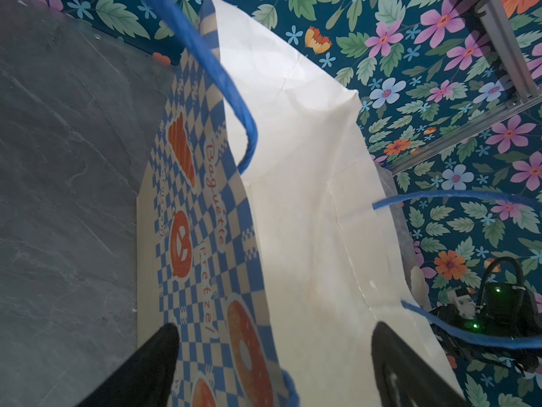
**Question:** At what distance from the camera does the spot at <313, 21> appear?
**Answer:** 43 centimeters

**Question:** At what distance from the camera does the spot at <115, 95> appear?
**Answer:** 37 centimeters

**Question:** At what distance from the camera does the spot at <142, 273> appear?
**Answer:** 28 centimeters

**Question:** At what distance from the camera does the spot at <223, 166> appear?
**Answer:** 11 centimeters

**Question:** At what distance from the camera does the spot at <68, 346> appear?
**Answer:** 25 centimeters

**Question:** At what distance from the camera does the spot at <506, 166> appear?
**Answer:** 66 centimeters

